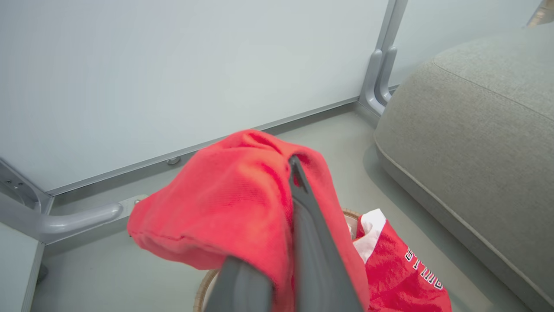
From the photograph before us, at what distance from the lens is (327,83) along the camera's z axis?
2.081 ft

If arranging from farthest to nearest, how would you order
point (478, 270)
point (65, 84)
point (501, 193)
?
point (478, 270)
point (65, 84)
point (501, 193)

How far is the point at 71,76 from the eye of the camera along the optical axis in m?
0.350

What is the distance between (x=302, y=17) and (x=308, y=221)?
20.31 inches

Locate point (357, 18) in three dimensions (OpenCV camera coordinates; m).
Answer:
(0.203, -0.334, 0.539)

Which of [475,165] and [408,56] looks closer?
[475,165]

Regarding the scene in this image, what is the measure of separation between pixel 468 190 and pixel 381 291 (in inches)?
9.26

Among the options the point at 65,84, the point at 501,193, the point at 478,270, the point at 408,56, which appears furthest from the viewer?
the point at 408,56

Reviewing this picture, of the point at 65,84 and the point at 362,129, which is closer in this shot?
the point at 65,84

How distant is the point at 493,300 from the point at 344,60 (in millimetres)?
635

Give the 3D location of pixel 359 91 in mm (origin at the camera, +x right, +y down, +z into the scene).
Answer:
(274, -196, 724)

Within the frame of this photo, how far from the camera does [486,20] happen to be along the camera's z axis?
2.586ft

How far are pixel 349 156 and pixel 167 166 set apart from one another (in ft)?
1.778

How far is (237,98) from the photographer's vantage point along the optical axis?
0.532 meters

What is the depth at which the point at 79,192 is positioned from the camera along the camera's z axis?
549mm

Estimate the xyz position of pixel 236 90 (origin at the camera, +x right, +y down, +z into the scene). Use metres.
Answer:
(-0.103, -0.141, 0.516)

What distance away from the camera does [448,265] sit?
0.427m

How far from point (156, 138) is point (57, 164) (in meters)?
0.205

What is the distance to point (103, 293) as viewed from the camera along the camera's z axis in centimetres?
39.1

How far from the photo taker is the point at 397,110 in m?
0.442

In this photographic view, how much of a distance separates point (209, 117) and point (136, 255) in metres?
0.349

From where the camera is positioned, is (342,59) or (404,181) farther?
(342,59)

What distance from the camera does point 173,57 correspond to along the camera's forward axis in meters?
0.409
